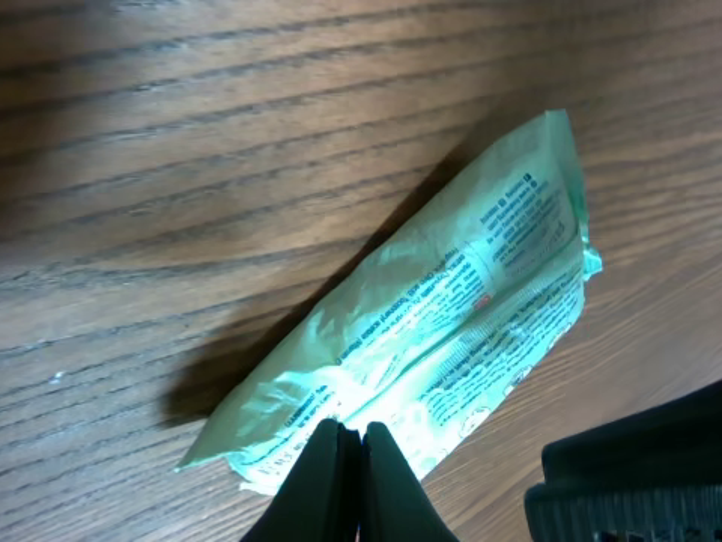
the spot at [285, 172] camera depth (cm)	10.9
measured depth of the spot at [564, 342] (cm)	21.7
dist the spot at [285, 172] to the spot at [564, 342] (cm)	16.1
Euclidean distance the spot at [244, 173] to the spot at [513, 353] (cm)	9.4
